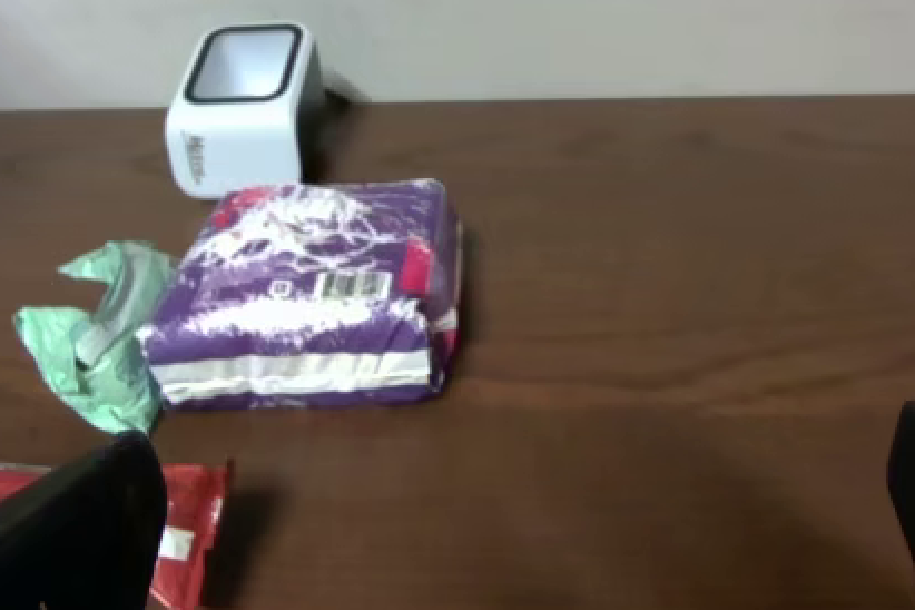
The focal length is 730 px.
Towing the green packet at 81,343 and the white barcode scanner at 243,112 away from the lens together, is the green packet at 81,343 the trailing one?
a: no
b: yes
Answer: b: yes
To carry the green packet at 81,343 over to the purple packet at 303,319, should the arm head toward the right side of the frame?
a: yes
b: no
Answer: a: yes
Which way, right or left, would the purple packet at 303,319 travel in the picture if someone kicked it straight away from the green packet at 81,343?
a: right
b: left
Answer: a: right
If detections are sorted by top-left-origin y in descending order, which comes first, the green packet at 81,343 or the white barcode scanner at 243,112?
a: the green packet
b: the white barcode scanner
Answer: a: the green packet
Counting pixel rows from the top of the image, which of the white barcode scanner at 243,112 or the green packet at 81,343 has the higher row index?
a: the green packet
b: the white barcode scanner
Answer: a: the green packet
